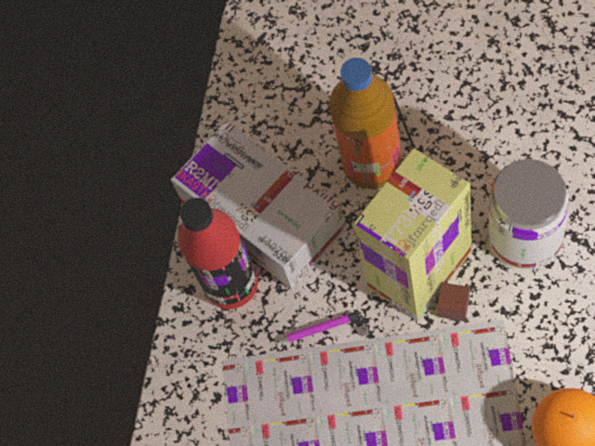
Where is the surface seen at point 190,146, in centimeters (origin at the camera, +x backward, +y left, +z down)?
(-258.0, 21.0, -15.0)

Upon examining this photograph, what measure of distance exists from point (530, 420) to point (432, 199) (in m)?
0.258

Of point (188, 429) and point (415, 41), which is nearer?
point (188, 429)

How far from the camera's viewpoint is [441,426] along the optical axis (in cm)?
133.3

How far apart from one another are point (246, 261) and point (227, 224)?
0.254 feet

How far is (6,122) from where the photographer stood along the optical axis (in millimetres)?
2657

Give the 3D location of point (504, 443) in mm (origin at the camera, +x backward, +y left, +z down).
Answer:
(-1317, -206, 220)

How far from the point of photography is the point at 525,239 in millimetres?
1306

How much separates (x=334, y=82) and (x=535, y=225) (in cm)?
33.6

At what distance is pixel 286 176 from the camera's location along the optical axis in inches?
54.87

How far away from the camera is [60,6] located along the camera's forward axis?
275.2 cm

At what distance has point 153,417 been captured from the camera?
4.515 ft

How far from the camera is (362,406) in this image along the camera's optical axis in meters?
1.352

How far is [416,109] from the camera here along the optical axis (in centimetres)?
147.9

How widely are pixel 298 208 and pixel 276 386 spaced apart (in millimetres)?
187

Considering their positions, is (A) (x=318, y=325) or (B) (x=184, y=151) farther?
(B) (x=184, y=151)

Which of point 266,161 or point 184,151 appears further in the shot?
point 184,151
